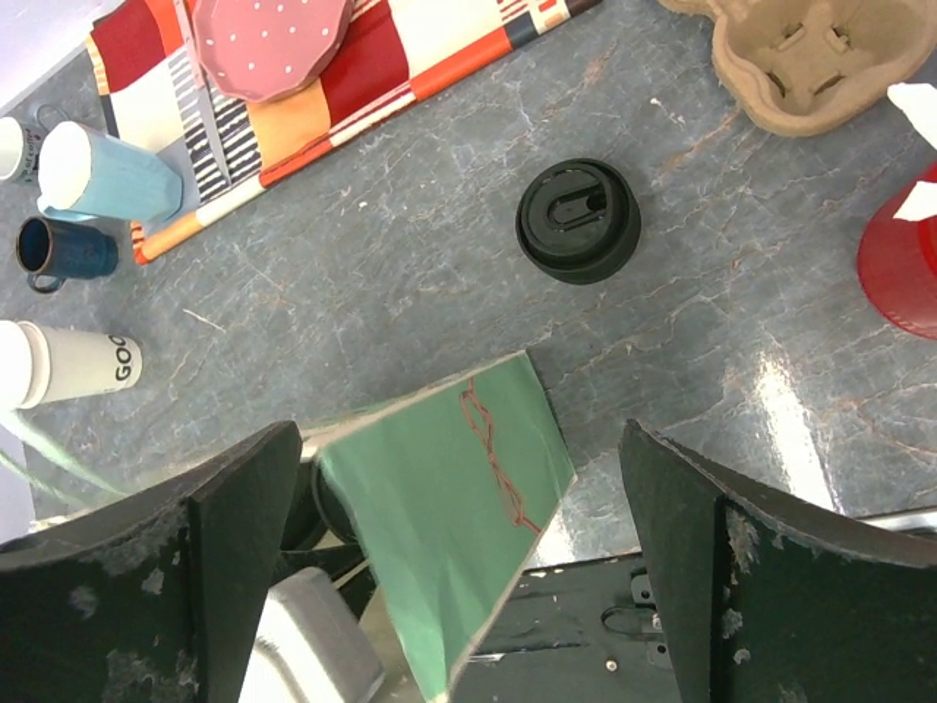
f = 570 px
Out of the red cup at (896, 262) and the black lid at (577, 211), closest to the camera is the red cup.
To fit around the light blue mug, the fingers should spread 8 cm.
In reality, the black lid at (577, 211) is 9 cm wide.
